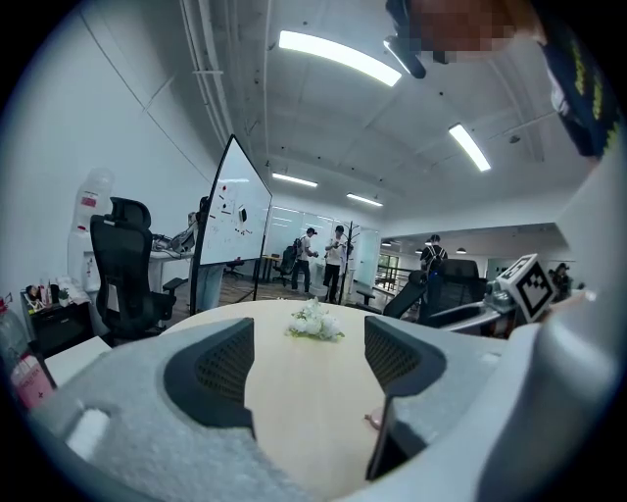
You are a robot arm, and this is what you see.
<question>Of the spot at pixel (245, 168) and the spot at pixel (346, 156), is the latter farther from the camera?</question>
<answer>Yep</answer>
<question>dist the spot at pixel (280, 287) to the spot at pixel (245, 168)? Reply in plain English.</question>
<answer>Around 3.15 meters.</answer>
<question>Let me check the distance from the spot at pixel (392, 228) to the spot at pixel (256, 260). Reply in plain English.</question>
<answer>I'd say 4.75 meters.</answer>
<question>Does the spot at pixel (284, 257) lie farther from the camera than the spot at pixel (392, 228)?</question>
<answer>Nope</answer>
